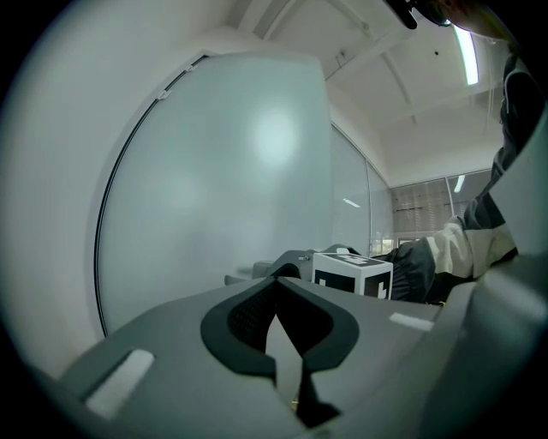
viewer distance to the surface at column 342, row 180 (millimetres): 1008
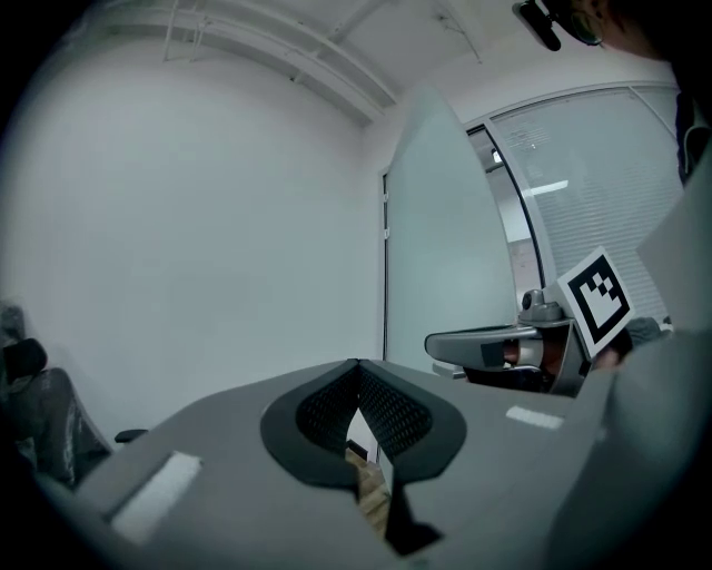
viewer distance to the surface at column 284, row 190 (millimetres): 888
